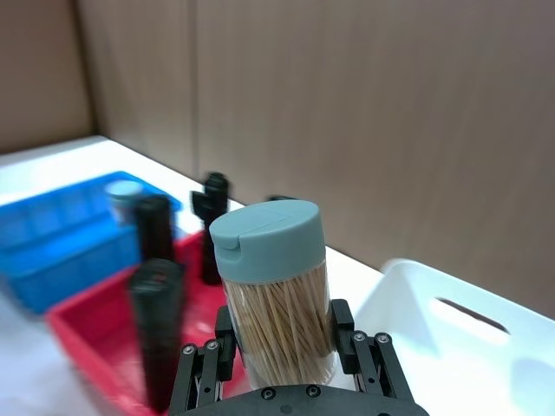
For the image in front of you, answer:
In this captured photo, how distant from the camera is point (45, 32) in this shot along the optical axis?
2.416 ft

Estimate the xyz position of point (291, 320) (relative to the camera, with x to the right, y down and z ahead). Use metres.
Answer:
(0.006, 0.042, 0.128)

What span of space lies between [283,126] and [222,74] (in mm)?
151

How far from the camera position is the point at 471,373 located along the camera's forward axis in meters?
0.382

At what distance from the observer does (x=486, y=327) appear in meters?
0.466

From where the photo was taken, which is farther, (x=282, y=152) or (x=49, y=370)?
(x=282, y=152)

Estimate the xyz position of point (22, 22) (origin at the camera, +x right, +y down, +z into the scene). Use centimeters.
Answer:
(-52.4, -38.4, 70.0)

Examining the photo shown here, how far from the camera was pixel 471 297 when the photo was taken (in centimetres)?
36.0

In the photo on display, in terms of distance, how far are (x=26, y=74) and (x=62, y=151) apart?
0.575 feet

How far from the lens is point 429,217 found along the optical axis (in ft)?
1.528

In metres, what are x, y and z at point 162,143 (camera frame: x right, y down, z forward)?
(-0.255, -0.147, 0.768)

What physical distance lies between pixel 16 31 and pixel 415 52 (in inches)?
30.76

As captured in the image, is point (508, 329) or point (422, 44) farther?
point (422, 44)

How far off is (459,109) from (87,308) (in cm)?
47.1

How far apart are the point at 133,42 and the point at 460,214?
68.7cm

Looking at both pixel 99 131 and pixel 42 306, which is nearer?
pixel 42 306

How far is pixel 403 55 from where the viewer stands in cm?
41.3

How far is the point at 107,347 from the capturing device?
1.240 ft

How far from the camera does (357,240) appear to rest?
0.553 meters

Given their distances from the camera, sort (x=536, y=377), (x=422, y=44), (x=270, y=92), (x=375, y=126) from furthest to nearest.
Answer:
(x=270, y=92)
(x=375, y=126)
(x=422, y=44)
(x=536, y=377)

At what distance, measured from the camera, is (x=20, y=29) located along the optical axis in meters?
0.702

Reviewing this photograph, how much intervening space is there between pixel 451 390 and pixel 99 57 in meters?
0.911

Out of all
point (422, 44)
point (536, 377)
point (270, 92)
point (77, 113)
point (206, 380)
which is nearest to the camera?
point (206, 380)
